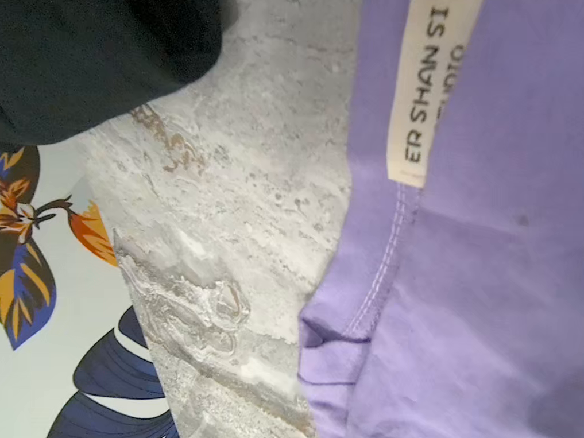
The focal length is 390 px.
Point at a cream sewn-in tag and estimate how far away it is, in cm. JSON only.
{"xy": [444, 7], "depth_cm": 8.1}
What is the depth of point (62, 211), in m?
0.249
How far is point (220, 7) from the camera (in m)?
0.113
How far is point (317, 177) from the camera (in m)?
0.118
